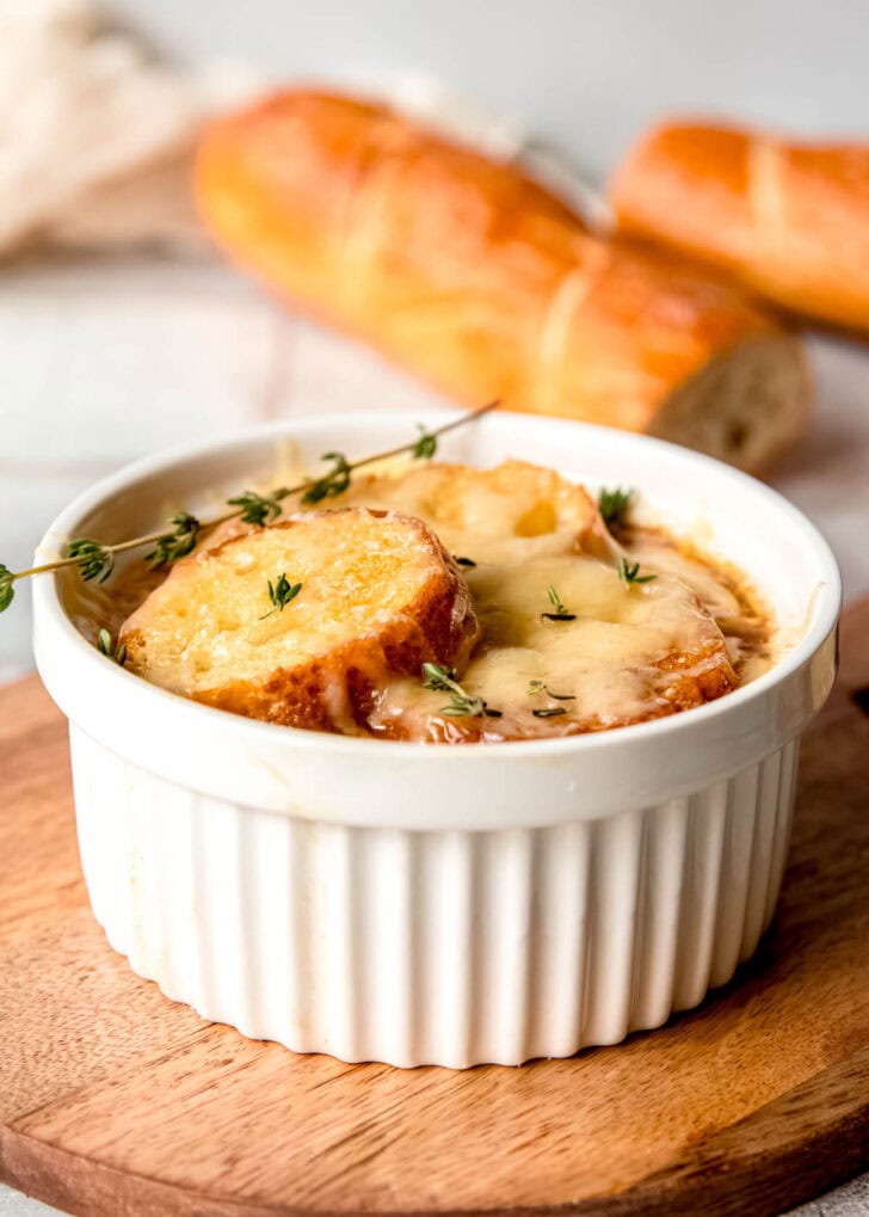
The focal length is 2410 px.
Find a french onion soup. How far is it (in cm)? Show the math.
Position in the image: (443, 613)
Edge pixels: (82, 613), (769, 618)
Size in pixels = sqrt((769 - 82)**2 + (618 - 613)**2) = 687 px
Actual size ~ 9.9 cm
Depth = focal length * actual size / size in pixels = 2410 * 9.9 / 687 = 34.7 cm
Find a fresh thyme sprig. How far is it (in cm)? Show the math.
Position in the image: (456, 693)
Edge pixels: (423, 667), (499, 717)
Size in pixels = sqrt((499 - 423)**2 + (717 - 667)**2) = 91 px
Actual size ~ 1.3 cm
Depth = focal length * actual size / size in pixels = 2410 * 1.3 / 91 = 34.4 cm
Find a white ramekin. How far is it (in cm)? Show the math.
Position in the image: (430, 825)
Edge pixels: (82, 843), (795, 764)
Size in pixels = sqrt((795 - 82)**2 + (843 - 764)**2) = 717 px
Actual size ~ 10.1 cm
Depth = focal length * actual size / size in pixels = 2410 * 10.1 / 717 = 33.9 cm
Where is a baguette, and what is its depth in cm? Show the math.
Position in the image: (493, 281)
Edge pixels: (201, 145), (800, 423)
Size in pixels = sqrt((800 - 201)**2 + (423 - 145)**2) = 660 px
Actual size ~ 16.6 cm
Depth = focal length * actual size / size in pixels = 2410 * 16.6 / 660 = 60.6 cm
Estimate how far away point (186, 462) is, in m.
0.402
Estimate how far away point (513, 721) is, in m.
0.330
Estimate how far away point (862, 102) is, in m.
0.710
